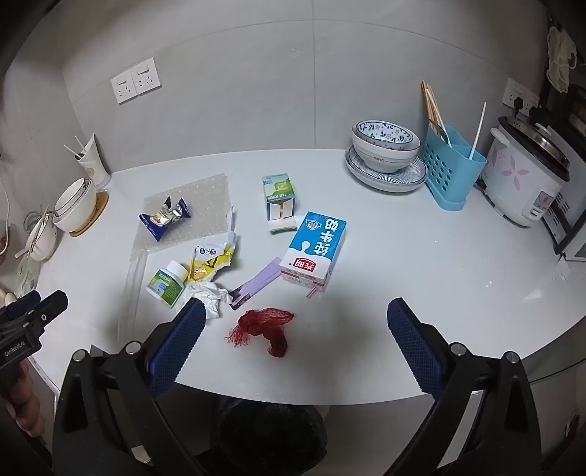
Can you tell if point (363, 196) is closer to the camera than the milk carton at (314, 249)? Answer yes or no.
No.
Can you tell if point (332, 359) is closer to the camera than the blue utensil caddy at (452, 172)? Answer yes or no.
Yes.
Can you tell if point (388, 97) is closer to the camera than point (333, 405)? Answer yes or no.
No.
Can you tell if point (217, 331) is closer to the camera than point (409, 412)? Answer yes or no.
Yes.
I'd like the distance from the camera to point (293, 105).
0.457 metres.
Find the real distance, not the image one, between the blue utensil caddy at (452, 172) and point (409, 412).
1.039 metres.
